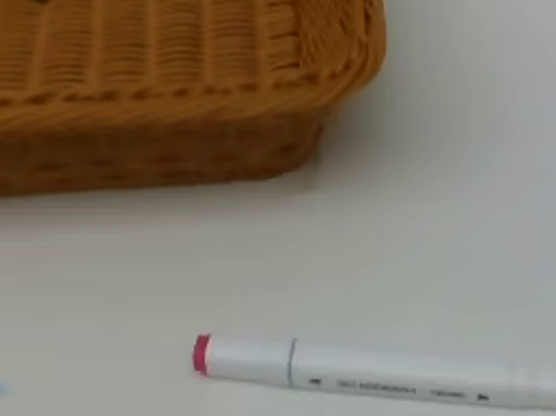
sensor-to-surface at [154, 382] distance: 481 millimeters
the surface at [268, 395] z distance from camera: 475 millimeters
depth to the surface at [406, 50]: 621 millimeters
